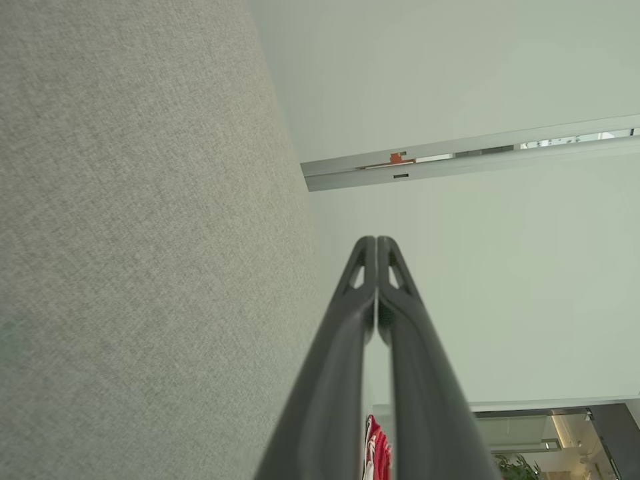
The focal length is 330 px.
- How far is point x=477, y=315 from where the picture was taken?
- 0.913 metres
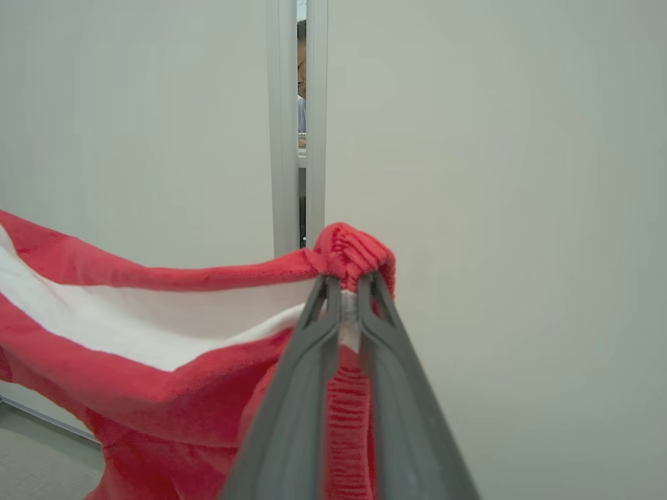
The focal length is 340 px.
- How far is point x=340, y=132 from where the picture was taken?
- 0.465 metres
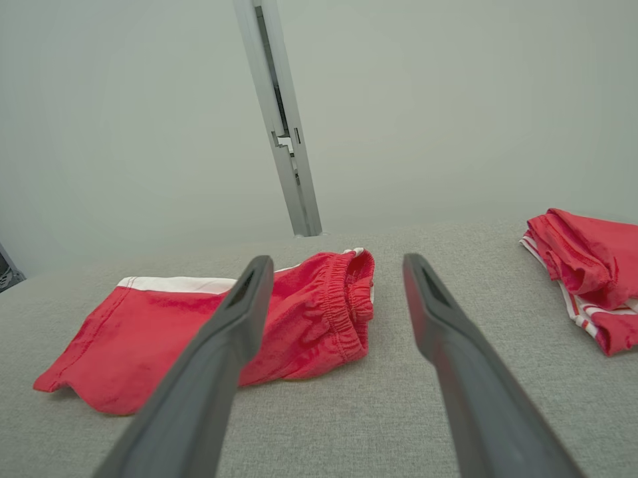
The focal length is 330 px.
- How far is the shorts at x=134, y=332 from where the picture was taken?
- 0.347 metres
